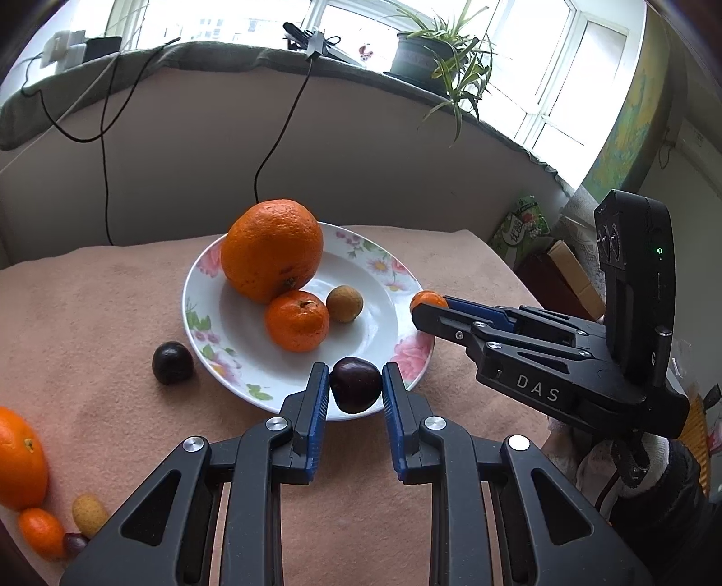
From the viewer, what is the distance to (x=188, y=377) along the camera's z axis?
0.474ft

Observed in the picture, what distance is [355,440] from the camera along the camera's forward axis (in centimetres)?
15.5

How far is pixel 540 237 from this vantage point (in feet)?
2.176

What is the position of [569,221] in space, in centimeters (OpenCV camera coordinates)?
(88.5, -32.6, 86.8)

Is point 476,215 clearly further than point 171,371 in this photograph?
Yes

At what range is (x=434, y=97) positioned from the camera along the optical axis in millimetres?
365

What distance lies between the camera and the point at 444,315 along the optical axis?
162mm

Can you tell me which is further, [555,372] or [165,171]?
[165,171]

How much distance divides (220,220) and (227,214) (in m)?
0.014

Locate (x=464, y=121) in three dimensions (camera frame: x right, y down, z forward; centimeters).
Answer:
(20.7, -34.1, 42.3)

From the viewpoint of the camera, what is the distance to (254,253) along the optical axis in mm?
157

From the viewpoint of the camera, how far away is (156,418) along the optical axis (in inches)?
4.80

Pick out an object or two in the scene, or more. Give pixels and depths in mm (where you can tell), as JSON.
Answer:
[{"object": "small kumquat", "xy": [426, 299], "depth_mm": 181}, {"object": "small plum", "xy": [75, 543]}, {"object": "white floral plate", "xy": [397, 310], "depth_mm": 218}, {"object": "dark plum", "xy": [354, 383], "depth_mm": 110}, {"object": "tan longan", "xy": [344, 304], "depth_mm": 199}, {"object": "mandarin", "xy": [297, 320], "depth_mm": 162}]

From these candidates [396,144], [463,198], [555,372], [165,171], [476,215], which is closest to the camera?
[555,372]

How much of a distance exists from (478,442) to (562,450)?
0.098 m

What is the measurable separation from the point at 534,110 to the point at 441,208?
5.652 ft

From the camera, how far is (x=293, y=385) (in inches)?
6.09

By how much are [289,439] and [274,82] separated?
0.377 m
